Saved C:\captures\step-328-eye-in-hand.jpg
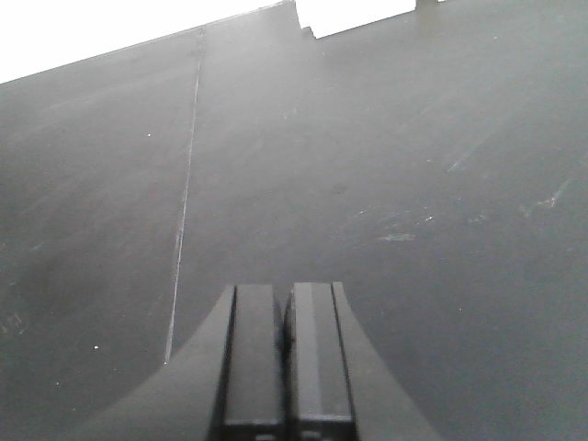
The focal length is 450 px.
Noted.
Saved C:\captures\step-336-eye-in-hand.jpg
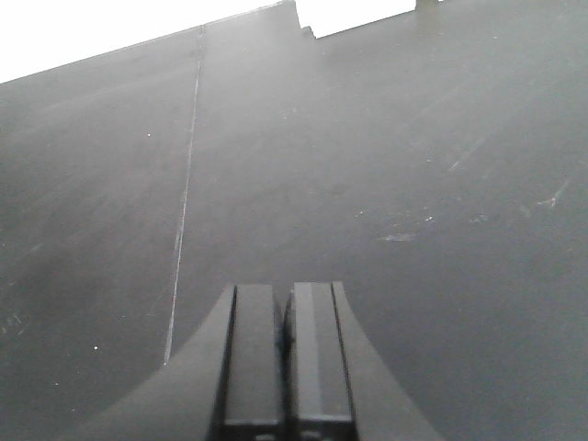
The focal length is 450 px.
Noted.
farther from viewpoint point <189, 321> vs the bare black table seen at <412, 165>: bare black table seen at <412, 165>
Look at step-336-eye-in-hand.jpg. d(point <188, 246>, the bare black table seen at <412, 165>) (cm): 17.6
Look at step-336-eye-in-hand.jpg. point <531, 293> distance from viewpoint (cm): 23.4
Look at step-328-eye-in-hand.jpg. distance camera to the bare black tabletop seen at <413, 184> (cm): 32.3
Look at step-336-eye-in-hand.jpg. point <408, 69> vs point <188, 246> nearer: point <188, 246>
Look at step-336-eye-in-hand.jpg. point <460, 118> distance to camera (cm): 36.9
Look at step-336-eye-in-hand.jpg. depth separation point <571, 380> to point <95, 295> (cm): 12.0
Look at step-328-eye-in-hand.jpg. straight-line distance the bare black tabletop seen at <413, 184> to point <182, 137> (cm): 25.0
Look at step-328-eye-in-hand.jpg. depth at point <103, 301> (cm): 31.0
